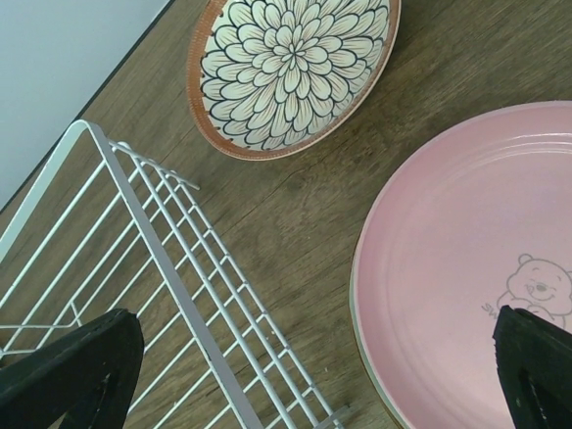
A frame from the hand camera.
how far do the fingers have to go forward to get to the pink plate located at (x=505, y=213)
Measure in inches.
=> 4.8 in forward.
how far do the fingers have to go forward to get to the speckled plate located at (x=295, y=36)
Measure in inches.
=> 11.5 in forward.
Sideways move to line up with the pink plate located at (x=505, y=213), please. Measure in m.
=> It's 0.108 m right.
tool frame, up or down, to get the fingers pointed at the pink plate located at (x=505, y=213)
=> Shift down.
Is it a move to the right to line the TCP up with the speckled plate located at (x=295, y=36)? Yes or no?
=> no
